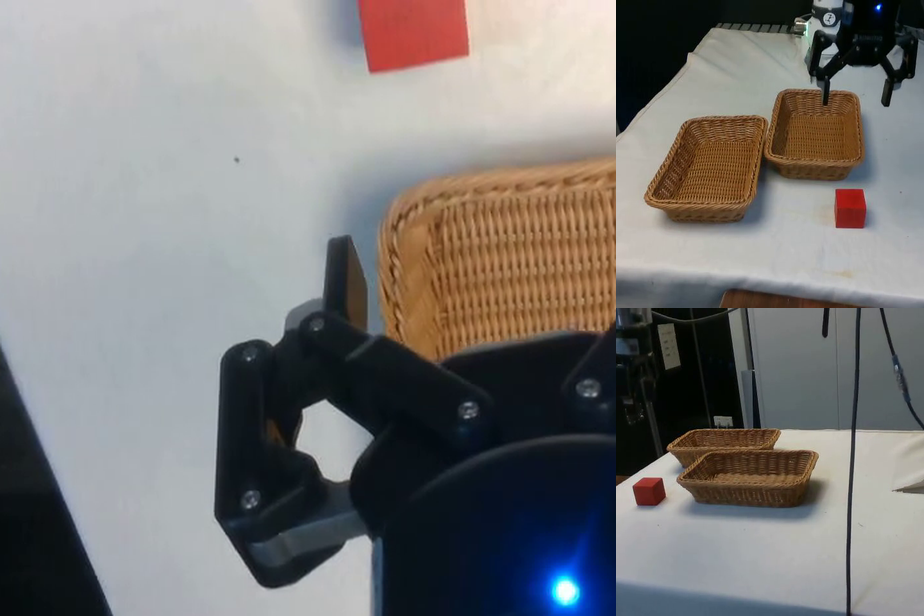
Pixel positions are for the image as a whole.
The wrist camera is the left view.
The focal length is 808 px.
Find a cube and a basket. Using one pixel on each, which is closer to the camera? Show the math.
Cube: at (416, 33), depth ~ 37.9 cm
Basket: at (556, 286), depth ~ 50.9 cm
Comparison: 37.9 < 50.9
Closer: cube
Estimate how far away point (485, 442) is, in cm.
13.6
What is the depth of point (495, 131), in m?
0.461
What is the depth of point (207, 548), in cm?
63.5
